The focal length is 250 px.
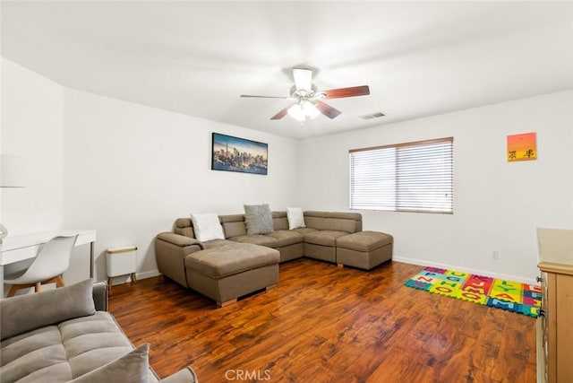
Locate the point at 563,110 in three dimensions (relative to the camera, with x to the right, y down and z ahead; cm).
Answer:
(350, -102, 317)

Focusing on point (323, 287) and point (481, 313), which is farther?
point (323, 287)

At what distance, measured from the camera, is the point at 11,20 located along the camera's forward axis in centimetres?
188

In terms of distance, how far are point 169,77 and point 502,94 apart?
416 cm

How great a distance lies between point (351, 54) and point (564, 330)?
7.59 ft

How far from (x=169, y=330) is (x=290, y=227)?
3.26 m

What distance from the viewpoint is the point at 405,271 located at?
13.0 ft

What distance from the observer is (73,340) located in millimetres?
1330

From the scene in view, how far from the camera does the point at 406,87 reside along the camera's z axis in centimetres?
303

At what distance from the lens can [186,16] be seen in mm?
1841

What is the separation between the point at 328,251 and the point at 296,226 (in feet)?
3.67

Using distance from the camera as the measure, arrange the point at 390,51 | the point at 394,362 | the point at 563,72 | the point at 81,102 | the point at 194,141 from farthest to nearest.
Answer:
the point at 194,141 → the point at 81,102 → the point at 563,72 → the point at 390,51 → the point at 394,362

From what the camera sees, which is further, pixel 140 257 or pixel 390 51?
pixel 140 257

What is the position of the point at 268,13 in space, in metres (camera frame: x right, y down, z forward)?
(-0.13, -1.28, 1.80)

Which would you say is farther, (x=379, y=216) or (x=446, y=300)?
(x=379, y=216)

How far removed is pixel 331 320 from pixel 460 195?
297 centimetres

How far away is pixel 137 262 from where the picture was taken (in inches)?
143

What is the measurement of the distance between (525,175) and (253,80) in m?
3.80

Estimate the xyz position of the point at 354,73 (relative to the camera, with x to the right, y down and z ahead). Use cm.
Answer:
(72, -125, 267)

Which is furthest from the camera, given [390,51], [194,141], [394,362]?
[194,141]

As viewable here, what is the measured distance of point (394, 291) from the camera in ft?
10.4

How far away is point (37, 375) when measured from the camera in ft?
3.46

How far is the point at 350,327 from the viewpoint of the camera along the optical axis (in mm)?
2318
